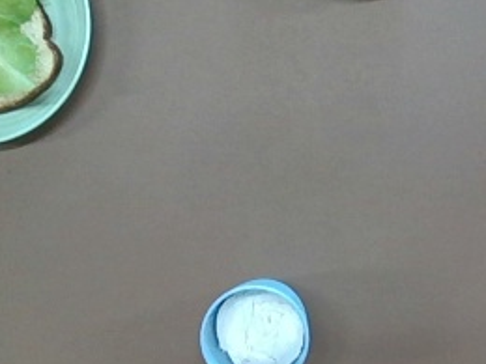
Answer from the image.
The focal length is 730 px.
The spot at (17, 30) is 2.3 centimetres above the table.
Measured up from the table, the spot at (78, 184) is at 0.0 centimetres.
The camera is 61.5 centimetres above the table.
